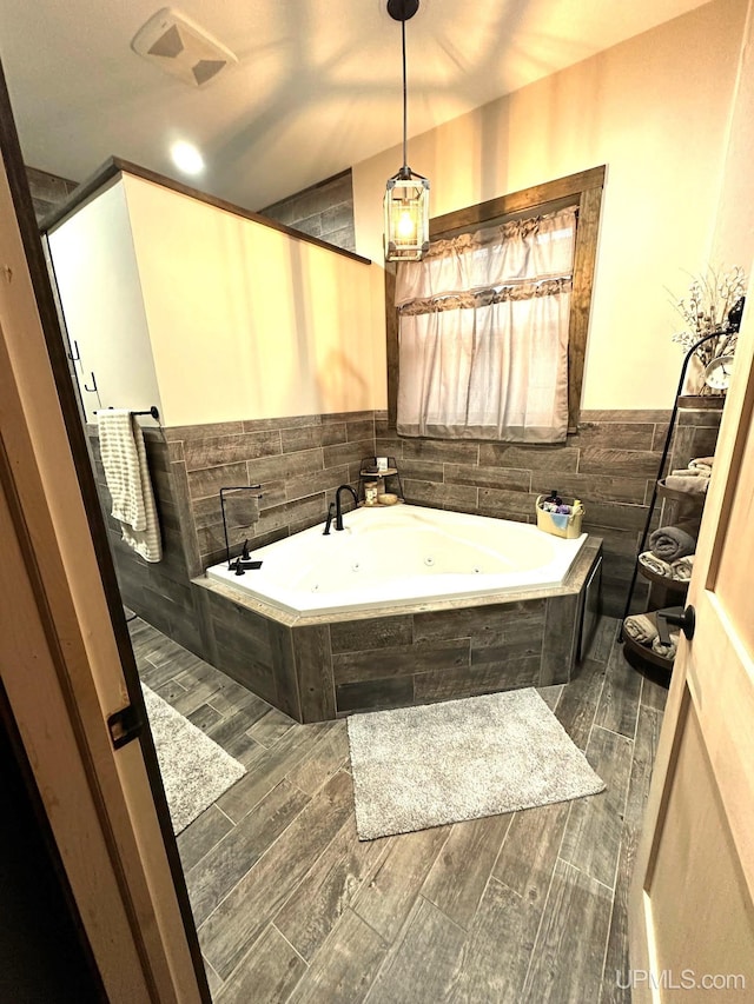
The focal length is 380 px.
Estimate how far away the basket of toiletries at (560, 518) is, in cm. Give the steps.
Opposite edges: (535, 515), (584, 515)
True size ≈ 30.0 cm
Size in the image = 584 - 535 = 49 px
Distance = focal length × true size / size in the image = 380 × 30.0 / 49 = 232.7 cm
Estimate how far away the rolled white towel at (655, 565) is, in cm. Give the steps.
Opposite edges: (639, 555), (673, 576)
True size ≈ 18.9 cm
Size in the image = √((673 - 639)² + (576 - 555)²) = 40 px
Distance = focal length × true size / size in the image = 380 × 18.9 / 40 = 179.5 cm
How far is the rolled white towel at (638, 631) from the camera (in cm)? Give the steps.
Opposite edges: (622, 629), (656, 629)
True size ≈ 17.7 cm
Size in the image = 656 - 622 = 34 px
Distance = focal length × true size / size in the image = 380 × 17.7 / 34 = 197.8 cm
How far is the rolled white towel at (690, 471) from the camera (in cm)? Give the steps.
Opposite edges: (671, 471), (711, 474)
True size ≈ 18.4 cm
Size in the image = √((711 - 671)² + (474 - 471)²) = 40 px
Distance = focal length × true size / size in the image = 380 × 18.4 / 40 = 174.8 cm
